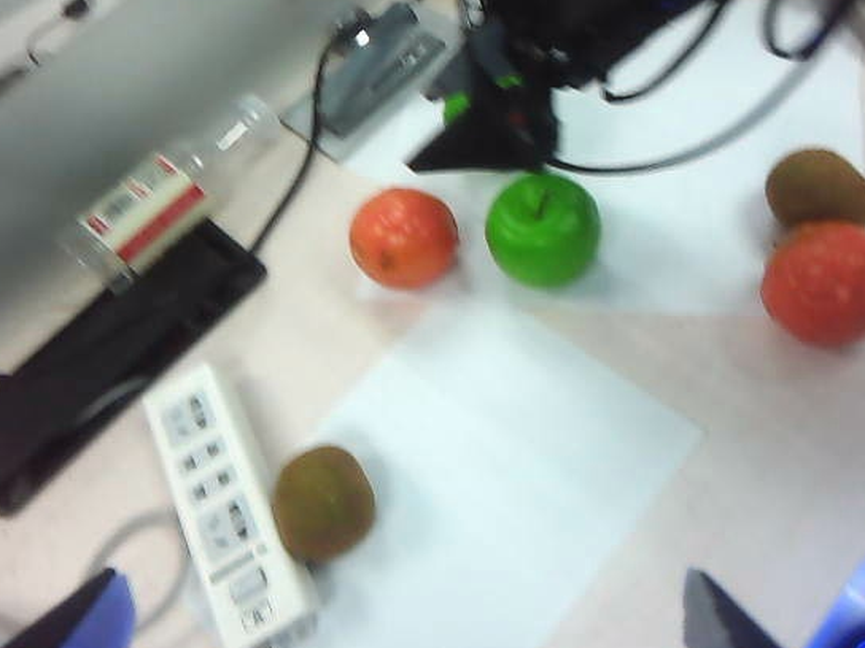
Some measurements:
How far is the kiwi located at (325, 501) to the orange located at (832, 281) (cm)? ~32.2 cm
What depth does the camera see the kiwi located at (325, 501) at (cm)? ~43.3 cm
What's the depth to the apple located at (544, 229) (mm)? ~474 mm
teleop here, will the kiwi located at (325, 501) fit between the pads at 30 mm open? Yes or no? no
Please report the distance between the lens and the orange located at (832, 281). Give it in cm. ~41.4 cm
